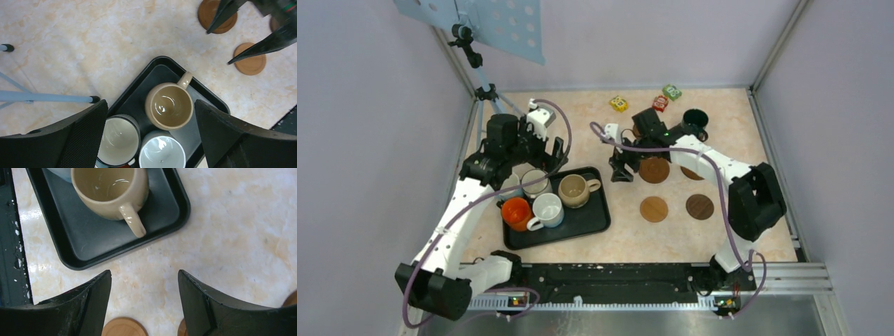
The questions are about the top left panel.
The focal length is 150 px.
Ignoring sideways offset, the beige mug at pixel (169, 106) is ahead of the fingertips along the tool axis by 9.8 cm.
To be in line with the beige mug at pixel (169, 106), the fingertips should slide 4.1 cm right.
